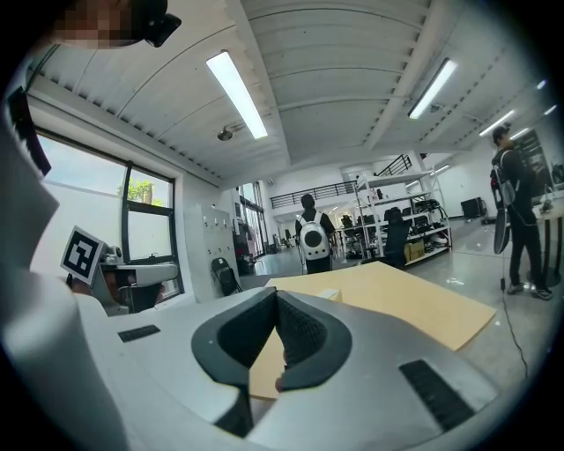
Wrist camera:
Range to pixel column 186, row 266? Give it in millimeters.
1913 millimeters
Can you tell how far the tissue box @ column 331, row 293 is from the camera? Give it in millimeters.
507 millimeters
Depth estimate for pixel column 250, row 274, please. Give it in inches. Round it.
123 inches
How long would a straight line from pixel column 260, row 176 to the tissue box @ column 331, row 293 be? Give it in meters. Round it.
2.90 meters
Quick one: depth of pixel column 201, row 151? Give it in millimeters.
1984 millimeters
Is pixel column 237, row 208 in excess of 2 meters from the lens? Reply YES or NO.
YES
